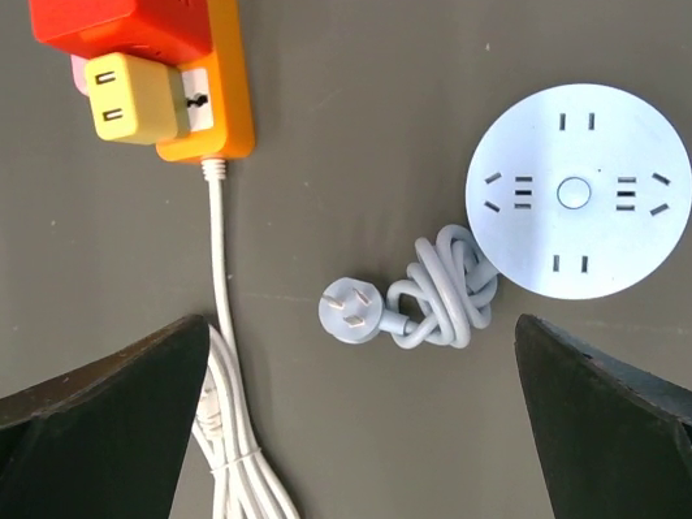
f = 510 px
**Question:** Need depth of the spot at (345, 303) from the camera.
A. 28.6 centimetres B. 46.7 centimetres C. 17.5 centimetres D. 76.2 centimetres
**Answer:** A

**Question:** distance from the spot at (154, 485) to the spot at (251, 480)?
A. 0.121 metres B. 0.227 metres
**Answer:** B

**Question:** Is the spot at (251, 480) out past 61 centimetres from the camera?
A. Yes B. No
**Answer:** B

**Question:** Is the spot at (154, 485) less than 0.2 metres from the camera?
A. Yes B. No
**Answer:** A

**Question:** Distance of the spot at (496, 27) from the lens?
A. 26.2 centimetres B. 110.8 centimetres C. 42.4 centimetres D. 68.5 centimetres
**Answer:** A

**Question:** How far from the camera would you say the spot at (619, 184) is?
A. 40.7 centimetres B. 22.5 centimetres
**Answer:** B

